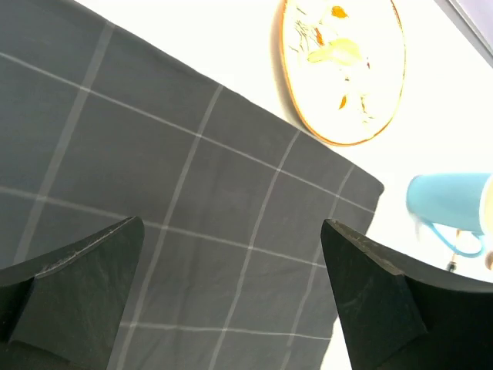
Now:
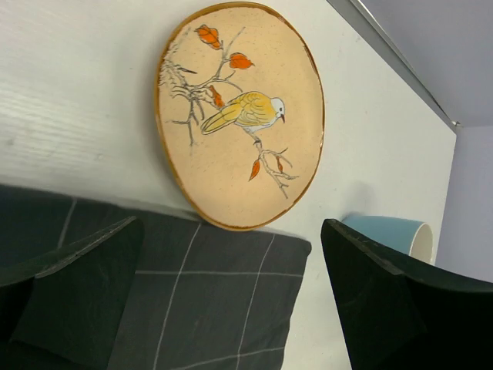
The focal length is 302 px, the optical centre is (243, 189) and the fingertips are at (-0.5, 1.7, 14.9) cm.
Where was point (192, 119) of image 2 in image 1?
[300, 49]
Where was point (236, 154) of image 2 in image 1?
[330, 85]
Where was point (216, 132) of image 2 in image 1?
[316, 63]
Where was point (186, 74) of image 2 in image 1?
[300, 14]
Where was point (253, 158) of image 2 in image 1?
[343, 92]
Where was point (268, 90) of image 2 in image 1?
[358, 39]
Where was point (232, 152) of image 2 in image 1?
[327, 82]
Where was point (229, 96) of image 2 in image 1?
[329, 38]
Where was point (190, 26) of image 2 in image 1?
out of view
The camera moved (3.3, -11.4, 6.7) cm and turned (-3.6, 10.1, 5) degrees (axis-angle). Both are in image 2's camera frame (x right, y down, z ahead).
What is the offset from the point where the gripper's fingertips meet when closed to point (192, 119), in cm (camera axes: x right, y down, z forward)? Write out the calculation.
Match in image 1: (300, 49)
Lens distortion: small
Corrected for the turn = (300, 49) rotated by (3.6, -10.1, -5) degrees = (234, 25)
Shift in y = 25 - 119 = -94 px
Pixels from centre = 25 - 189 = -164 px
Depth = (focal length * move down - pixels from centre * move ahead) / shift = (302 * (-11.4) - (-164) * 6.7) / (-94) = (-3442.8 - (-1098.8)) / (-94) = -2344 / (-94) = 24.9 cm
Right of the camera = (x - centre x) * depth / focal length = (192 - 243) * 24.9 / 302 = -4.2 cm
Down from the camera = (y - centre y) * depth / focal length = (119 - 189) * 24.9 / 302 = -5.8 cm
From the fingertips = (right, down, depth) - fingertips = (-4.2, -5.8, 24.9) - (-0.5, 1.7, 14.9) = (-3.7, -7.5, 10.0) cm
Between the fingers? no
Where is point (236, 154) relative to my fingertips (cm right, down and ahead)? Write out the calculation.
Match in image 1: (330, 85)
Lens distortion: small
Corrected for the turn = (330, 85) rotated by (3.6, -10.1, -5) degrees = (266, 62)
Shift in y = 62 - 154 = -92 px
Pixels from centre = 62 - 189 = -127 px
Depth = (focal length * move down - pixels from centre * move ahead) / shift = (302 * (-11.4) - (-127) * 6.7) / (-92) = (-3442.8 - (-850.9)) / (-92) = -2591.9 / (-92) = 28.2 cm
Right of the camera = (x - centre x) * depth / focal length = (236 - 243) * 28.2 / 302 = -0.7 cm
Down from the camera = (y - centre y) * depth / focal length = (154 - 189) * 28.2 / 302 = -3.3 cm
From the fingertips = (right, down, depth) - fingertips = (-0.7, -3.3, 28.2) - (-0.5, 1.7, 14.9) = (-0.2, -5.0, 13.3) cm
Between the fingers? no
